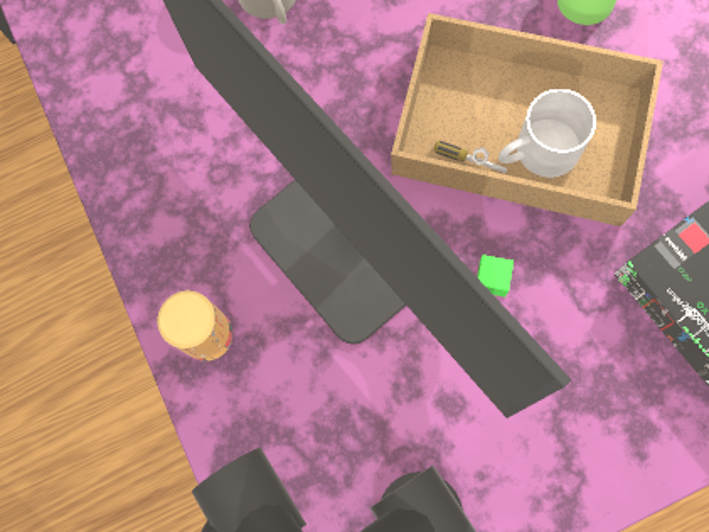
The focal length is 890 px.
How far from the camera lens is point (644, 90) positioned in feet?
3.766

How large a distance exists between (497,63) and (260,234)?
1.295 feet

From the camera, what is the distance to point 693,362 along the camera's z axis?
107.5cm

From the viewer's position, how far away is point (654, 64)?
3.616 feet

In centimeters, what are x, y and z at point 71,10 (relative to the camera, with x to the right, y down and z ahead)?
(-40.2, -36.2, 124.0)

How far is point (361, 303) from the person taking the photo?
111.4 centimetres

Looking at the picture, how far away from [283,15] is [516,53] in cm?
31.1

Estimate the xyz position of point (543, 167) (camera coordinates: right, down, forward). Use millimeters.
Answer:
(237, -124, 1115)

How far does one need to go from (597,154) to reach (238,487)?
64.8 centimetres

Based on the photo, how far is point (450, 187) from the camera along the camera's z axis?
3.783 feet

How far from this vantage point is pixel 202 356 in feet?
3.510

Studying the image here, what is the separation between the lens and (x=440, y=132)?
1.169m

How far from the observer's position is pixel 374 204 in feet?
2.527
